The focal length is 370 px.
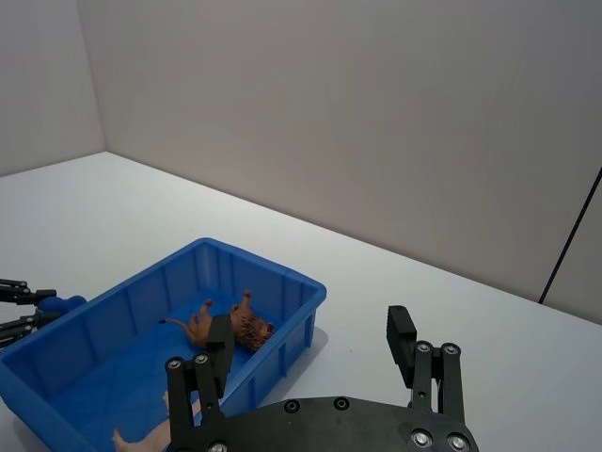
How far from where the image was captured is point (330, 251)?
57.2 centimetres

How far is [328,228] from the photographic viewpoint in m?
0.639

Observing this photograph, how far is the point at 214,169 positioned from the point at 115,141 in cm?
33.6

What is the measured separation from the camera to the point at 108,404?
329 mm

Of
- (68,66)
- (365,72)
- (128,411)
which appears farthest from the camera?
(68,66)

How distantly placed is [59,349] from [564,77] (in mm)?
561

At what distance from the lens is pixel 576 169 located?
1.348 ft

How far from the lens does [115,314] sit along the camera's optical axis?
1.191 feet

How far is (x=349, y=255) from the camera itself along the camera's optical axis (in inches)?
22.31

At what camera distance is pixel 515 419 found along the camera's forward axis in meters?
0.338

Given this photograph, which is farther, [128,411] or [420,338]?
[420,338]

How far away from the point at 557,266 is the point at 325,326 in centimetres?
30.4

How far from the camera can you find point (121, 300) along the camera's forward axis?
36.6cm

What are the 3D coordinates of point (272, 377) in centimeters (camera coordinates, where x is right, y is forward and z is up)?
(-2.5, 34.3, -14.0)

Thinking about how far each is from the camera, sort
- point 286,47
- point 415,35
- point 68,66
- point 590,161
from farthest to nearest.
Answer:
point 68,66 > point 286,47 > point 415,35 > point 590,161

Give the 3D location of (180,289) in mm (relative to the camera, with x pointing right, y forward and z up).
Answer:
(-139, 432, -74)

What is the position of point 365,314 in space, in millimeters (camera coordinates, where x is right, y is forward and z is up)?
(81, 454, -107)

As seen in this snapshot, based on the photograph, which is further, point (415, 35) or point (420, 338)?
point (415, 35)

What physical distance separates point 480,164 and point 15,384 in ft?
1.690

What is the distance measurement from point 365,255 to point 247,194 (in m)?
0.270

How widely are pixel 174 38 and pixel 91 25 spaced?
0.257 m

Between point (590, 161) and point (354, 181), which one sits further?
point (354, 181)

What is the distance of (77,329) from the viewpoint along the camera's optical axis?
0.332m
